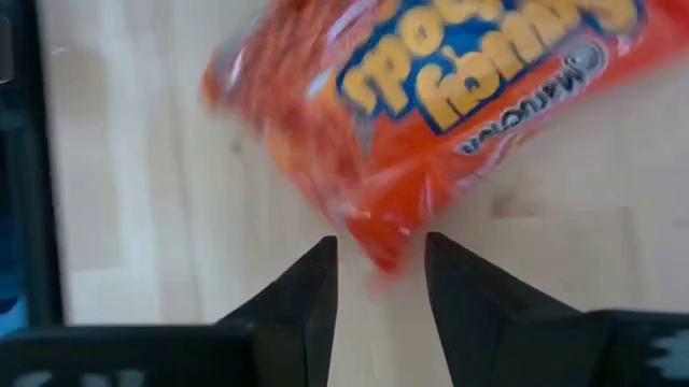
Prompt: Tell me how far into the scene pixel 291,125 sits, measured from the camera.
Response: 127 mm

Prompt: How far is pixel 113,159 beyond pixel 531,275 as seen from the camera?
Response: 51 mm

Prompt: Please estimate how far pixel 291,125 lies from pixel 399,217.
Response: 51 mm

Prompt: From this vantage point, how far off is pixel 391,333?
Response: 140 mm

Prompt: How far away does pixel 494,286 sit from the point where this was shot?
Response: 69 mm

